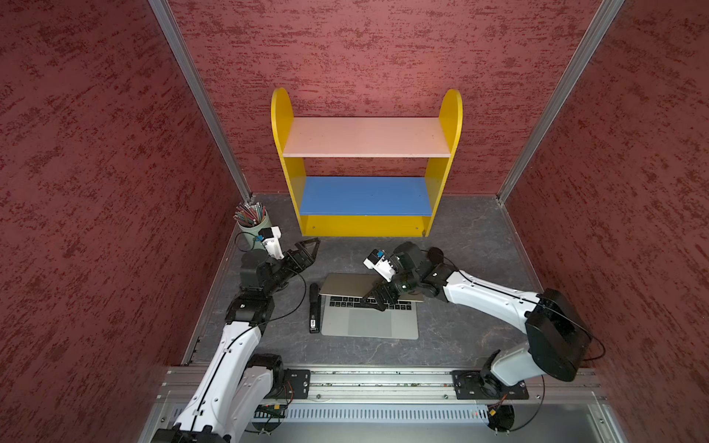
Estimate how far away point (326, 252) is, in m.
1.04
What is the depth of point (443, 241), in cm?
107.6
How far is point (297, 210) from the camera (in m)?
0.96
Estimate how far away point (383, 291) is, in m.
0.71
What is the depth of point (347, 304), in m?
0.90
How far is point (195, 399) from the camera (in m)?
0.43
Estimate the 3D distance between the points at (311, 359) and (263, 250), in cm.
40.7
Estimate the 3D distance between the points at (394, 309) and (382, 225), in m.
0.35
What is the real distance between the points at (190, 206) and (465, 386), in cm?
99.3
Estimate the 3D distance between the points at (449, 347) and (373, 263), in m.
0.37
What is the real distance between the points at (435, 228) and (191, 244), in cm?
89.6
